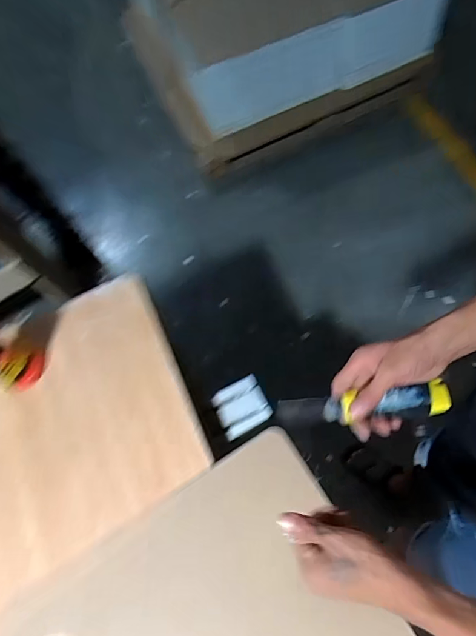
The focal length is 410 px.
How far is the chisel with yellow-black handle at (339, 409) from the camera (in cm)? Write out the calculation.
Edge pixels: (276, 420), (450, 395)
Real size ≈ 19.7 cm
Size in the image = √((450 − 276)² + (420 − 395)²) = 176 px
Distance = focal length × real size ÷ size in the image = 410 × 19.7 ÷ 176 = 45.9 cm
